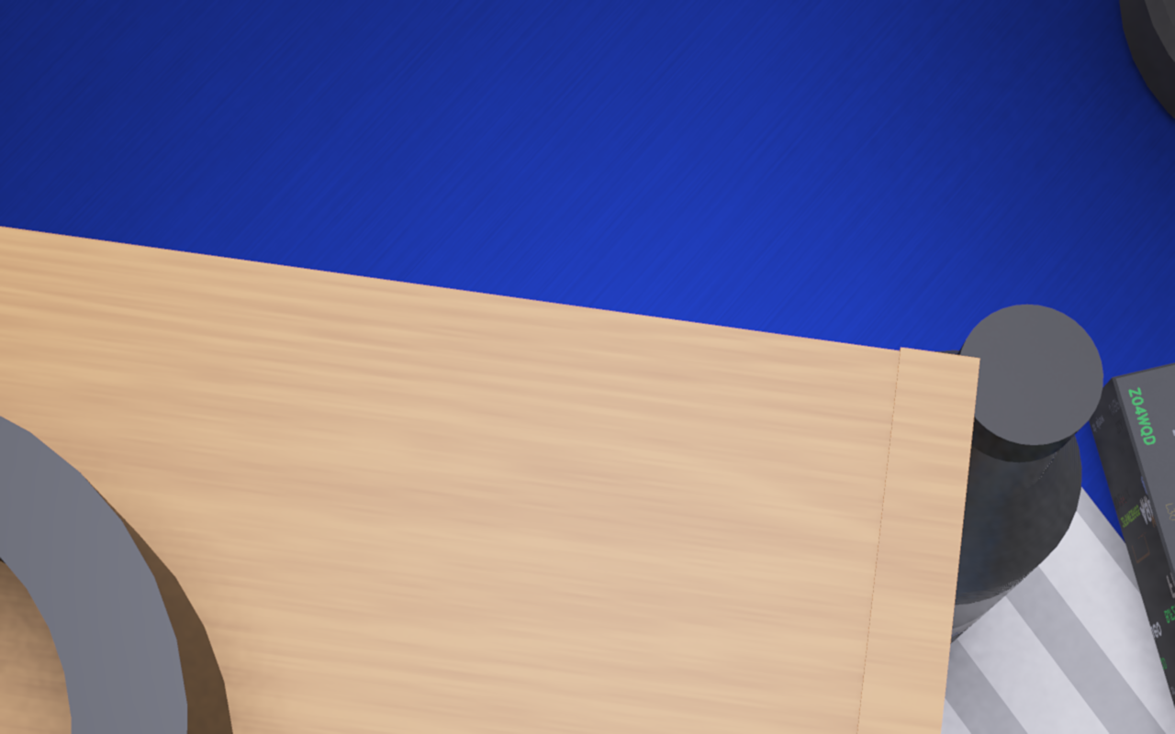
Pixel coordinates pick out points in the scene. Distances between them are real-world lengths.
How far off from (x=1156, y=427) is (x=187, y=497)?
37.7 centimetres

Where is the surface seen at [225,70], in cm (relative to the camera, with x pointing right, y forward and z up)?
(-11.5, 75.5, 9.4)

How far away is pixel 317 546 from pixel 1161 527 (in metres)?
0.361

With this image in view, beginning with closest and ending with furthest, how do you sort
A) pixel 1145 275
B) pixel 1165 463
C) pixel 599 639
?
pixel 599 639 → pixel 1165 463 → pixel 1145 275

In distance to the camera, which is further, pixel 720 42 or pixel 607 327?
pixel 720 42

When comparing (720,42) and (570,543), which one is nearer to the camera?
(570,543)

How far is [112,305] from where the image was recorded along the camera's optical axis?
1.296ft

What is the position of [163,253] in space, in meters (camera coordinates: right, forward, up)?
(-0.071, 0.397, 0.019)

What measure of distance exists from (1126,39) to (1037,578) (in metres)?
0.175

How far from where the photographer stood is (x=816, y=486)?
15.29 inches

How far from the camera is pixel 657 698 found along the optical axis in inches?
14.94

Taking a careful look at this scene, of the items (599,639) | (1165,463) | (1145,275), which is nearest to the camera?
(599,639)

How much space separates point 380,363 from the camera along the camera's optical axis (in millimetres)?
393

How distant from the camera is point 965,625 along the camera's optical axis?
0.650m

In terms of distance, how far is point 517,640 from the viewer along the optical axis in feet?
1.252

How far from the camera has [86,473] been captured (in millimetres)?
388

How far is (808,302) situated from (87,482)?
424mm

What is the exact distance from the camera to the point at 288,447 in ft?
1.277

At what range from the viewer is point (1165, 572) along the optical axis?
2.241ft

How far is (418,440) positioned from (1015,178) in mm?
399

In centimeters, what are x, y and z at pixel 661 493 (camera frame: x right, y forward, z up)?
(1.2, 38.8, -2.1)

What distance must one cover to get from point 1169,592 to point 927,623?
0.323 meters

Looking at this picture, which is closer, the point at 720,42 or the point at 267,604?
the point at 267,604
